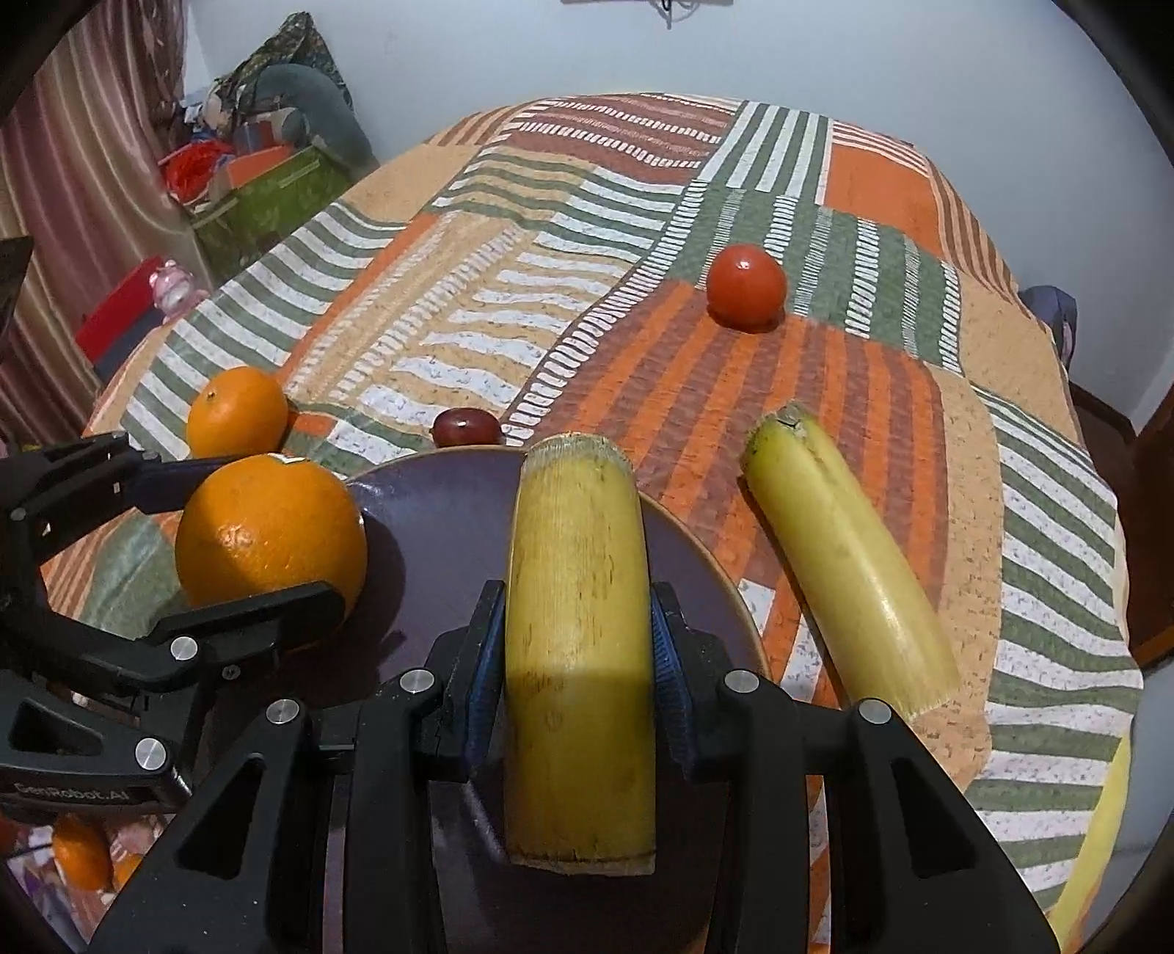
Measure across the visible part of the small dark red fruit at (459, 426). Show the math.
Physical size ≈ 2.8 cm
Opposite edges: (431, 428), (500, 424)
Size in the image = √((500 − 431)² + (428 − 424)²) = 69 px
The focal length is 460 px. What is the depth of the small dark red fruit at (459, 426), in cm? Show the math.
Depth = focal length × physical size ÷ size in the image = 460 × 2.8 ÷ 69 = 18.7 cm
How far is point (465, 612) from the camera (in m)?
0.140
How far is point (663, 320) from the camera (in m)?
0.225
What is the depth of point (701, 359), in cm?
20.3
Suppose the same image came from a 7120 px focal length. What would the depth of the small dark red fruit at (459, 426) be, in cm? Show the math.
Depth = focal length × physical size ÷ size in the image = 7120 × 2.8 ÷ 69 = 288.9 cm
